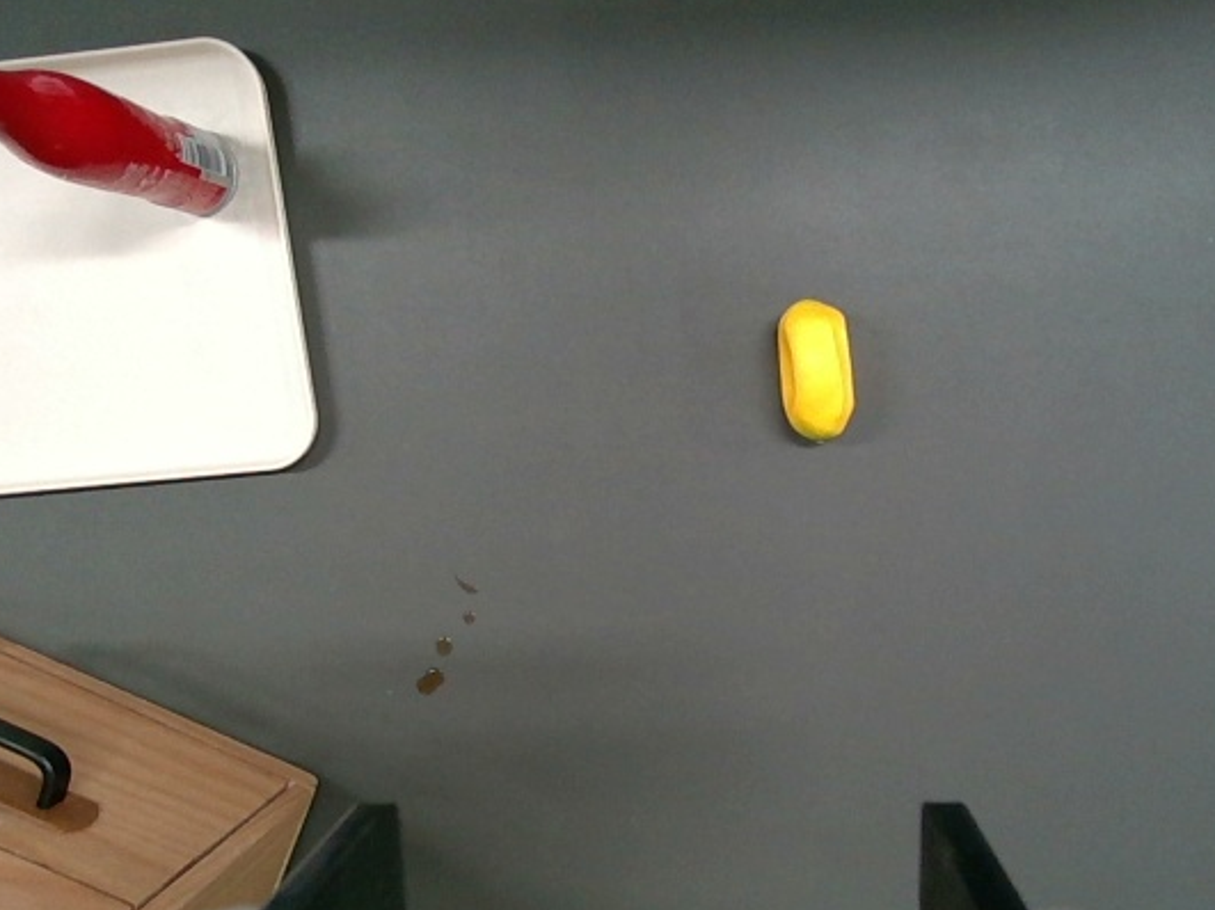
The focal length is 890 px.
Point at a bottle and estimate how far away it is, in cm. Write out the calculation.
Location: (67, 126)
Opposite edges: (76, 182), (111, 95)
Span in the image = sqrt((111 - 76)**2 + (182 - 95)**2) = 94 px
Actual span ~ 4.8 cm
Distance = focal length * actual span / span in the image = 890 * 4.8 / 94 = 45.4 cm
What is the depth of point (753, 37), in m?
0.524
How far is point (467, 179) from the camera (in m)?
0.545
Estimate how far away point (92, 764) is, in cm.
53.1
